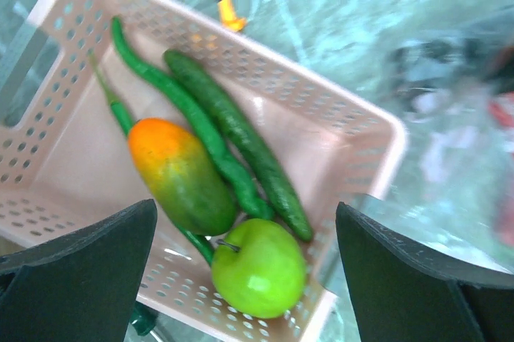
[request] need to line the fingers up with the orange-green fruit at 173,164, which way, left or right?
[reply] Going by the photo, left.
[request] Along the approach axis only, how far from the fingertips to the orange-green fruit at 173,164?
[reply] The orange-green fruit at 173,164 is 3.2 inches ahead.
